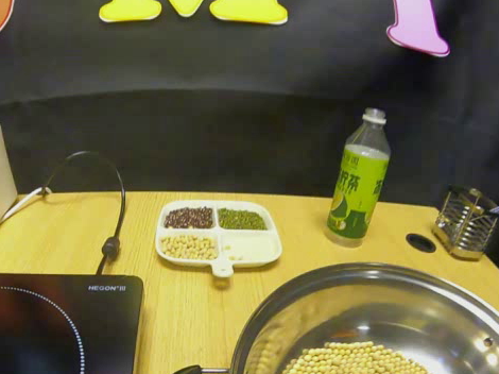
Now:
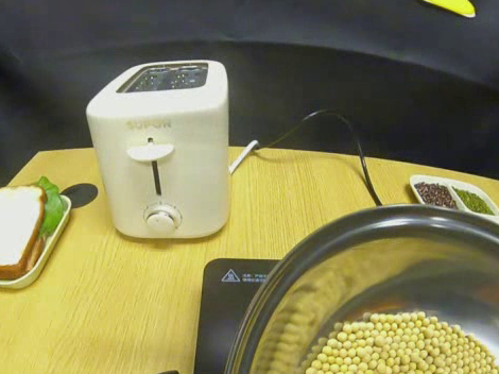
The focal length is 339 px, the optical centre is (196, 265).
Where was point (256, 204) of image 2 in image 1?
[5, 238]
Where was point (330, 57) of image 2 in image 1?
[114, 101]
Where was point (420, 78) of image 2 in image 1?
[213, 103]
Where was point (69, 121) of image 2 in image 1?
out of view
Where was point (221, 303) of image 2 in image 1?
out of view
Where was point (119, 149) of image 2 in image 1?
out of view
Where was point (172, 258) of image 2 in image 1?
out of view
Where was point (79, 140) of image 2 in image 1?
out of view
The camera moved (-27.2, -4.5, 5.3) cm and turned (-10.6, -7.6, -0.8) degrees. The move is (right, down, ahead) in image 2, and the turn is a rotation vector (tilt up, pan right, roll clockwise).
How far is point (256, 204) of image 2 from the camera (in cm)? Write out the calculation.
In image 1: (5, 238)
Lens distortion: too large to triangulate
Depth by eye ~ 37.5 cm
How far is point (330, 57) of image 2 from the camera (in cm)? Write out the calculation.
In image 1: (114, 101)
Lens distortion: too large to triangulate
Depth by eye ~ 39.2 cm
